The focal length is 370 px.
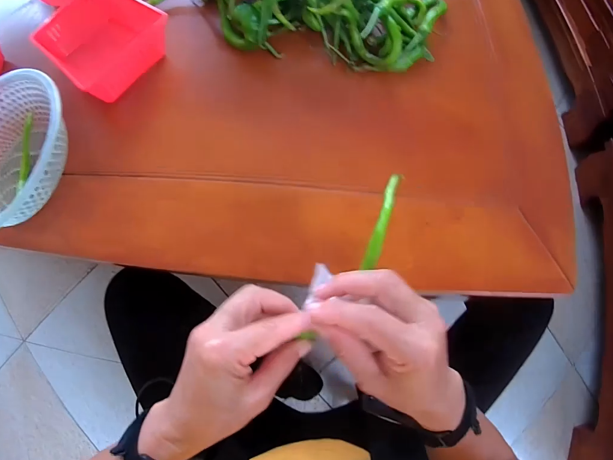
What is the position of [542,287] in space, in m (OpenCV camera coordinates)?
(0.249, 0.059, 0.328)

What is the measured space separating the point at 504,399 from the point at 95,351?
114.7cm

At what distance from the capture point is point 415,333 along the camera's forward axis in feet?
0.675

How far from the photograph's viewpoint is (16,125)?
1.107ft

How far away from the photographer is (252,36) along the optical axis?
331 mm

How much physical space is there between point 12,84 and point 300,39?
0.333 metres

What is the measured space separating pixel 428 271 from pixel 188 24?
377 millimetres

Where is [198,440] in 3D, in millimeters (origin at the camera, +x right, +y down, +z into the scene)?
(-68, 138, 206)

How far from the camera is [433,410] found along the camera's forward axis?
9.08 inches

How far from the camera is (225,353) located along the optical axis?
0.679 ft

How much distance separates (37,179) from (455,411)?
0.410 meters

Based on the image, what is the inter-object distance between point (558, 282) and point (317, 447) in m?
0.328

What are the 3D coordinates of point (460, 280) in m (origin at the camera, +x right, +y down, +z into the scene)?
(0.144, 0.047, 0.322)

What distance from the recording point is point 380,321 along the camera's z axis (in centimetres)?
20.8

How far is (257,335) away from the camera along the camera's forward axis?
0.724ft

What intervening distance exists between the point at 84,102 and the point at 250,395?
1.205ft

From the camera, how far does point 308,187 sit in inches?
13.03

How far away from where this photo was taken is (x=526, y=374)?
85.9 centimetres
